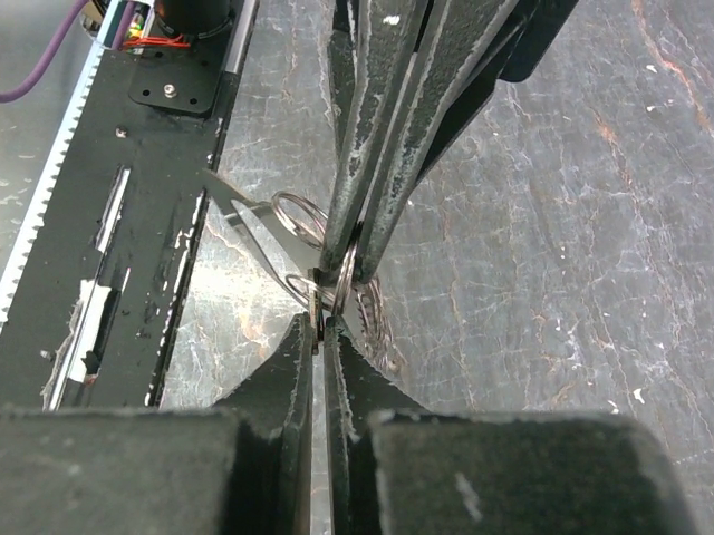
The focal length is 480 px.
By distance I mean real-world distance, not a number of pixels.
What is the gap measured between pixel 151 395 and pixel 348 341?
263 millimetres

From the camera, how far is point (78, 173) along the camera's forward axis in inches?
14.42

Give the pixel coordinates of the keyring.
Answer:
(340,289)

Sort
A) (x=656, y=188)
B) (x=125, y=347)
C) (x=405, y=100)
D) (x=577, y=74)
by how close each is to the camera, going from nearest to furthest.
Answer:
(x=405, y=100) → (x=125, y=347) → (x=656, y=188) → (x=577, y=74)

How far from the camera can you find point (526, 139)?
437mm

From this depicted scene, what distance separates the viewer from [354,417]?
0.073 meters

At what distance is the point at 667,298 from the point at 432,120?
0.394 metres

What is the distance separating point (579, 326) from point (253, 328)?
25.3cm

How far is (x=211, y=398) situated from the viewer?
0.334m

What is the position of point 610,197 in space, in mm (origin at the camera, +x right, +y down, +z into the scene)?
(218, -60, 430)

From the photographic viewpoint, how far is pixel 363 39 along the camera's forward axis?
94 mm

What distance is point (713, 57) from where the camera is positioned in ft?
1.632

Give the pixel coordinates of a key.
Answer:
[239,211]

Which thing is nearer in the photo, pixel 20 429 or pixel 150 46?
pixel 20 429

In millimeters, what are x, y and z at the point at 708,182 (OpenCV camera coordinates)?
(313, -76, 449)

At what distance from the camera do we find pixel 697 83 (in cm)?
48.5

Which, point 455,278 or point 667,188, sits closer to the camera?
point 455,278

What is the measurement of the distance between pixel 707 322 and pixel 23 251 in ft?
1.765

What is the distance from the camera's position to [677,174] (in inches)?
17.60
